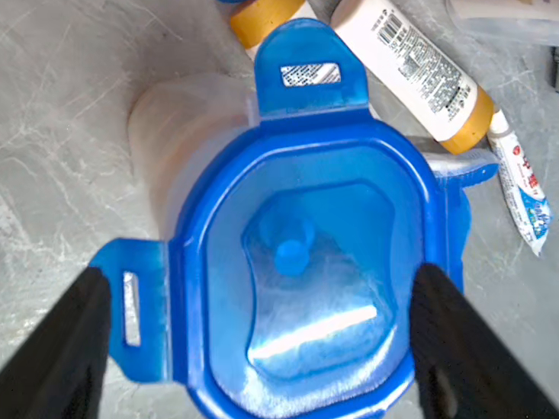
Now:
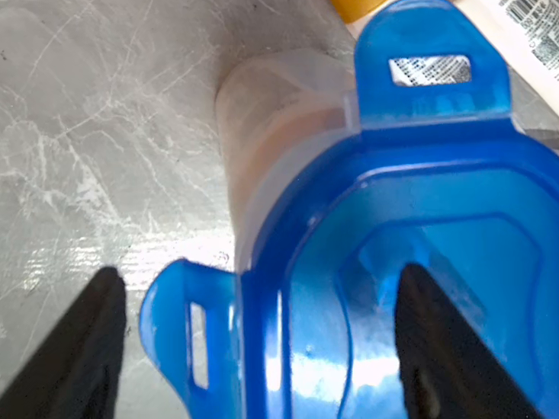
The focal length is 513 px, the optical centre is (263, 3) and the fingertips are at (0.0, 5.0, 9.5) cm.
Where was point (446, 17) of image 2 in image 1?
[323, 34]
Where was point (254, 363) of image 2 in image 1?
[178, 313]
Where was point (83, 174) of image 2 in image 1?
out of view
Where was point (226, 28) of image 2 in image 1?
[138, 56]
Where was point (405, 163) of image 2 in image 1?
[292, 145]
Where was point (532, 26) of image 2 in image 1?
[397, 47]
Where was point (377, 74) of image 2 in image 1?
[272, 79]
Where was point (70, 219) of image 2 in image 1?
out of view
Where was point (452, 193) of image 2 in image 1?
[327, 166]
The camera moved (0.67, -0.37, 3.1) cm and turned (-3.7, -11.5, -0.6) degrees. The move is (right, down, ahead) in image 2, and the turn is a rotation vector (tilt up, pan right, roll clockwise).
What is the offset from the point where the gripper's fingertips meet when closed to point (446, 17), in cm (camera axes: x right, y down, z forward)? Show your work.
In image 1: (323, 34)
Lens distortion: small
Corrected for the turn = (323, 34) rotated by (3.7, 11.5, 0.6) degrees = (431, 3)
Shift in x = 431 − 446 = -15 px
Pixels from centre = 431 − 263 = 168 px
Depth = (focal length × move right − pixels from centre × move ahead) / shift = (513 × 0.67 − 168 × 3.1) / (-15) = (343.71 − 520.8) / (-15) = -177.09 / (-15) = 11.8 cm
Right of the camera = (x − centre x) × depth / focal length = (446 − 263) × 11.8 / 513 = 4.2 cm
Down from the camera = (y − centre y) × depth / focal length = (17 − 3) × 11.8 / 513 = 0.3 cm
Offset = (right, down, depth) − fingertips = (4.2, 0.3, 11.8) − (0.0, 5.0, 9.5) = (4.2, -4.7, 2.3) cm
Would the fingertips close on that exact spot? no
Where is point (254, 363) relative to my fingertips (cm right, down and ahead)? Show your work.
In image 1: (178, 313)
Lens distortion: small
Corrected for the turn = (178, 313) rotated by (3.7, 11.5, 0.6) degrees = (280, 265)
Shift in y = 265 − 363 = -98 px
Pixels from centre = 265 − 3 = 262 px
Depth = (focal length × move down − pixels from centre × move ahead) / shift = (513 × (-0.37) − 262 × 3.1) / (-98) = (-189.81 − 812.2) / (-98) = -1002.01 / (-98) = 10.2 cm
Right of the camera ≈ -0.2 cm
Down from the camera ≈ 6.7 cm
Offset = (right, down, depth) − fingertips = (-0.2, 6.7, 10.2) − (0.0, 5.0, 9.5) = (-0.2, 1.7, 0.7) cm
Would the fingertips close on that exact spot? maybe
